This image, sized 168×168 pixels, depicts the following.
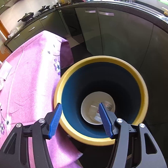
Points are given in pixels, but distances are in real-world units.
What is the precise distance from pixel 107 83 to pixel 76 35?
1.150m

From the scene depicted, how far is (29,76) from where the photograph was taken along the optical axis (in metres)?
0.197

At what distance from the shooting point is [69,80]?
23.4 centimetres

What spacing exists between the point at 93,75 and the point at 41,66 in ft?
0.537

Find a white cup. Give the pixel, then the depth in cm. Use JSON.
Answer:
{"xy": [86, 102], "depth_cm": 32.0}

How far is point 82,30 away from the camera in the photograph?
0.831 meters

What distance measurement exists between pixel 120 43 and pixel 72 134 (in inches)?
21.01

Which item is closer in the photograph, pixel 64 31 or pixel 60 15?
pixel 60 15

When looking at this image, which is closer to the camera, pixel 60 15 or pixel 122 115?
pixel 122 115

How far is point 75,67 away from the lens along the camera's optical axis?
230 mm

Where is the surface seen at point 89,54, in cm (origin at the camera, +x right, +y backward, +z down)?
(8.7, -112.7, -42.8)

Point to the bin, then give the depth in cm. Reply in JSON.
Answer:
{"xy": [101, 141], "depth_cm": 12.6}

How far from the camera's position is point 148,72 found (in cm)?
33.8

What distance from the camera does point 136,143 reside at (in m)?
0.050

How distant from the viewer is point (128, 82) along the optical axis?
0.210 meters

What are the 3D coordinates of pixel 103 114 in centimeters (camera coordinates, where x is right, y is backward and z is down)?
(2.4, -9.3, 3.6)

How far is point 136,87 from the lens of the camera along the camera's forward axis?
0.184 metres

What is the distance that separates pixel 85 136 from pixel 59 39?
431mm

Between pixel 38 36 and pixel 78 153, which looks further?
pixel 38 36
